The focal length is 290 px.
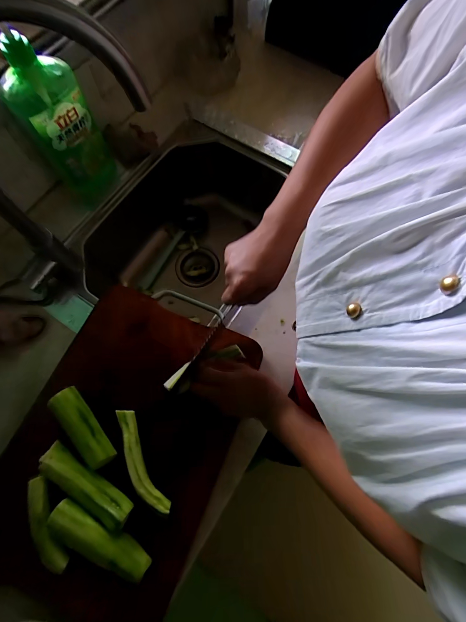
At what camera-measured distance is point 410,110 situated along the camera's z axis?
0.209m

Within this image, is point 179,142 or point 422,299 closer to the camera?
point 422,299

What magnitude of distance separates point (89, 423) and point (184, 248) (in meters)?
0.494

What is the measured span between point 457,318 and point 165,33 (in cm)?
76.1

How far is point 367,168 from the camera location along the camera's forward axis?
0.740 ft

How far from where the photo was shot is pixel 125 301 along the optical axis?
1.497 feet

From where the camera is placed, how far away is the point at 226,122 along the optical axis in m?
0.640

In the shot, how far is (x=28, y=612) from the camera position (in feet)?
1.137

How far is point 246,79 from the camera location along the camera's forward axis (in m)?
0.645

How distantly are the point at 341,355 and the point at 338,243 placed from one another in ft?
0.287

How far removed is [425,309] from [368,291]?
39mm

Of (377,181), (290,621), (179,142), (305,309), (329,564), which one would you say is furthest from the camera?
(329,564)

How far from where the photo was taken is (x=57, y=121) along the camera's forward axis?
443mm

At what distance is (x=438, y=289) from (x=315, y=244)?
103 millimetres

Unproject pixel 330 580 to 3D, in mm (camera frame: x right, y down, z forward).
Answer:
(393, 1081, 1150)

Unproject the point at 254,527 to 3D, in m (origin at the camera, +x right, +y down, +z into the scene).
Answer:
(0.092, 0.944, 1.248)

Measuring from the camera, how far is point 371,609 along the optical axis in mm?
1097

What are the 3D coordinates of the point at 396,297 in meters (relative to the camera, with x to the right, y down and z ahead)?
(0.111, -0.009, 0.195)

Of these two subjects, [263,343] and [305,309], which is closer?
[305,309]

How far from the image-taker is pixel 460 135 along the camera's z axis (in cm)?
17.2

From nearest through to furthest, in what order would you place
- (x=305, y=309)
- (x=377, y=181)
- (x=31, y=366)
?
(x=377, y=181) < (x=305, y=309) < (x=31, y=366)

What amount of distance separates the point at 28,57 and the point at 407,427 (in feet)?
2.015

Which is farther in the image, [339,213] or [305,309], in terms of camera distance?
[305,309]
